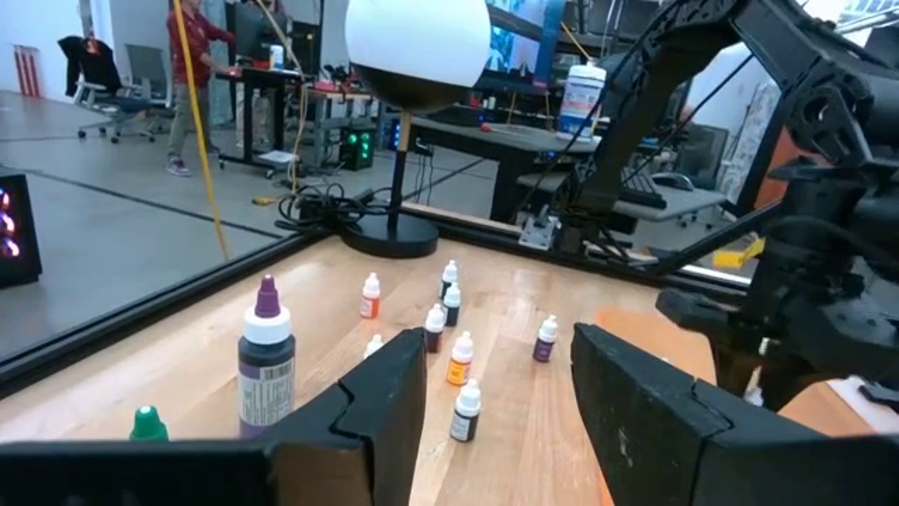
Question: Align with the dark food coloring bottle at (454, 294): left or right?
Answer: left

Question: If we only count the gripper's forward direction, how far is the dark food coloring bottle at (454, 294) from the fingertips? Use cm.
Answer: 35.6 centimeters

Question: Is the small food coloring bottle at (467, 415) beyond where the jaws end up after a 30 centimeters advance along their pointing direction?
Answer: no

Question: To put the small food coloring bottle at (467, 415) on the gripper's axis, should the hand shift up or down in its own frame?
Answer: down

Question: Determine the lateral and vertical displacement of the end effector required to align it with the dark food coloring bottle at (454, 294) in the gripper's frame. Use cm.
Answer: 1.1 centimeters to the left, 15.1 centimeters down

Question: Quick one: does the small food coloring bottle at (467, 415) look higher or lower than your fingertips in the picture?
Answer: lower

